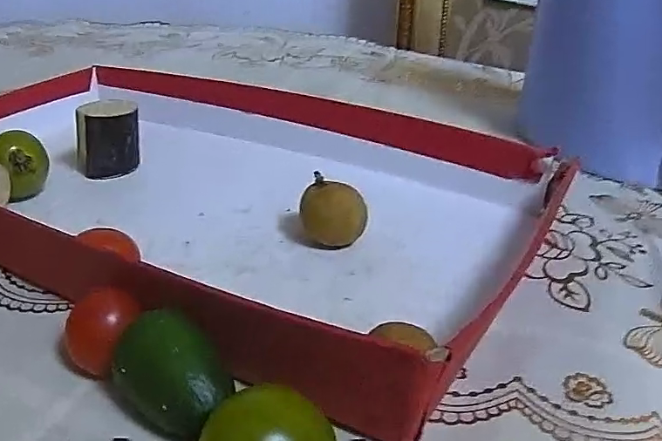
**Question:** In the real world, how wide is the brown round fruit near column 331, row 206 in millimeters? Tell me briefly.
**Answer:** Around 29 mm across.

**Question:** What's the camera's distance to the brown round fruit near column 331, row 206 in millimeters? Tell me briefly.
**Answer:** Close to 263 mm.

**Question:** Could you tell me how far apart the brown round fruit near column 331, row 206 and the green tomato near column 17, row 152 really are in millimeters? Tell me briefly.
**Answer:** That's roughly 152 mm.

